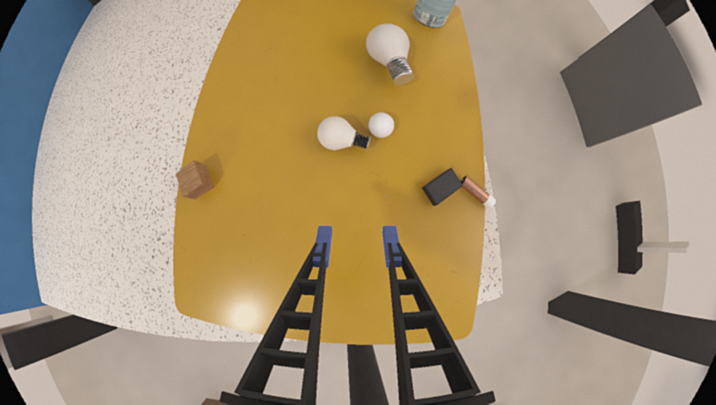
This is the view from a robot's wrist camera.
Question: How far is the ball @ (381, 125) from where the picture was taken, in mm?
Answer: 246 millimetres

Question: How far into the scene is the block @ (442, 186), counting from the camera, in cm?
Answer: 25.7 centimetres

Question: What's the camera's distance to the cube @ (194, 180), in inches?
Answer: 8.8 inches

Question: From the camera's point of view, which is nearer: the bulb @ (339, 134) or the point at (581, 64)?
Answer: The bulb @ (339, 134)

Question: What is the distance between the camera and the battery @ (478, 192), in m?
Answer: 0.260 metres

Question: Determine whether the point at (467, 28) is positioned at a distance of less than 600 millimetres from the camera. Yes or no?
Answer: No

